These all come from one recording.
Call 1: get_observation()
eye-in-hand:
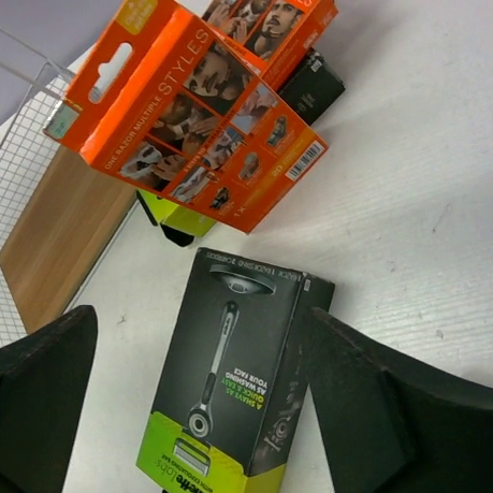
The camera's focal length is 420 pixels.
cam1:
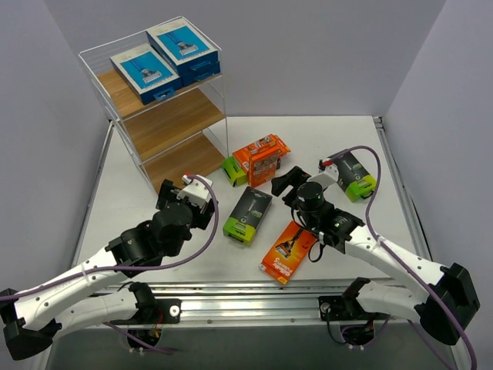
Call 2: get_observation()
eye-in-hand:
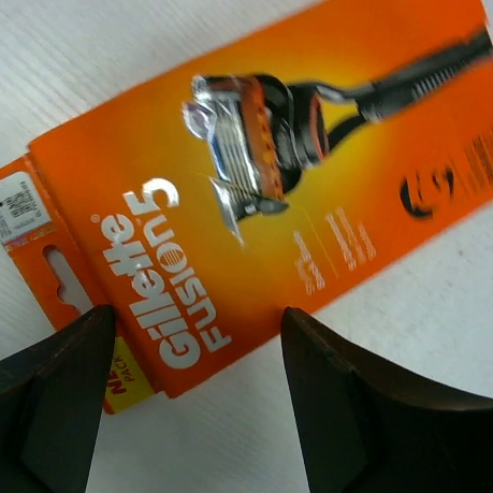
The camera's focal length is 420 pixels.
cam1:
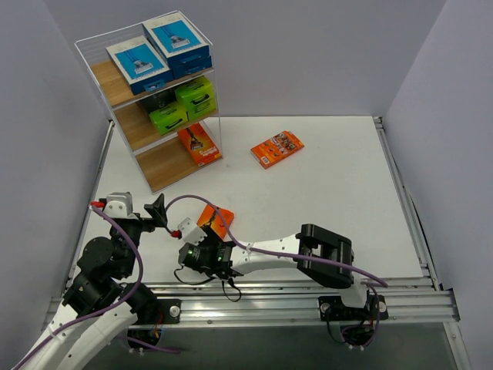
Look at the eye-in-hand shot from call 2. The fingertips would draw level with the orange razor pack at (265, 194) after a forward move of 2.8 cm.
